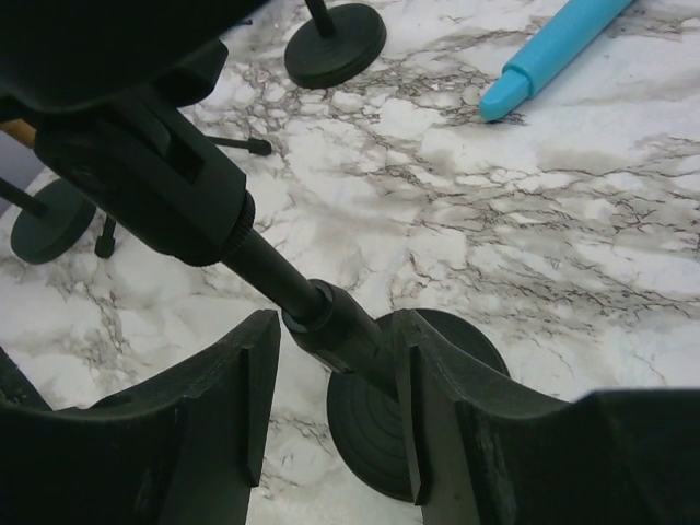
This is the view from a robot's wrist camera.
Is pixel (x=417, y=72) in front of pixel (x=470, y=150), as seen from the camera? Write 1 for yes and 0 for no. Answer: 0
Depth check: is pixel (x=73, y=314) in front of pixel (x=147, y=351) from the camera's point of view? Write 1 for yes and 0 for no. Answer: 0
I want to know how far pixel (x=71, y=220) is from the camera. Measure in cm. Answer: 45.0
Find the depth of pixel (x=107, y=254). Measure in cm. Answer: 41.8
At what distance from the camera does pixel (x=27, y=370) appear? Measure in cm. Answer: 39.1
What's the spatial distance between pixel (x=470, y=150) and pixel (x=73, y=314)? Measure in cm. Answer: 38.7
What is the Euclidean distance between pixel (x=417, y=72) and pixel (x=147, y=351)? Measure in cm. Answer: 33.6
